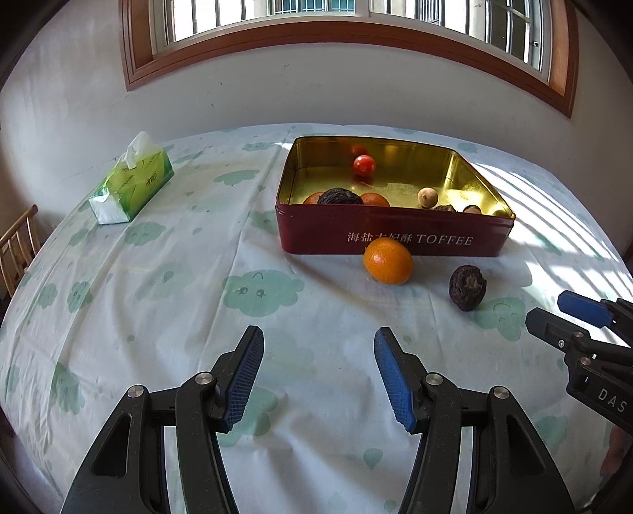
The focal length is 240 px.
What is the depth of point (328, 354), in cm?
15.3
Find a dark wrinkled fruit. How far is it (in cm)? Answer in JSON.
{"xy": [467, 288], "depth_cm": 16.4}
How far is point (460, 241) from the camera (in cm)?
19.8
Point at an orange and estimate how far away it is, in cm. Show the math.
Location: (387, 261)
Edges: (365, 250), (411, 273)
Apparent size = √((411 − 365)² + (273 − 250)²) = 51 px
Actual size ≈ 4.0 cm
Depth = focal length × actual size / apparent size = 240 × 4.0 / 51 = 18.8 cm
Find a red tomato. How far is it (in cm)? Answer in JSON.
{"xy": [363, 167], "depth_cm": 29.5}
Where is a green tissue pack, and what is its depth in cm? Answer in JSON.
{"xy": [137, 175], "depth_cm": 27.0}
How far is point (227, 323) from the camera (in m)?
0.169
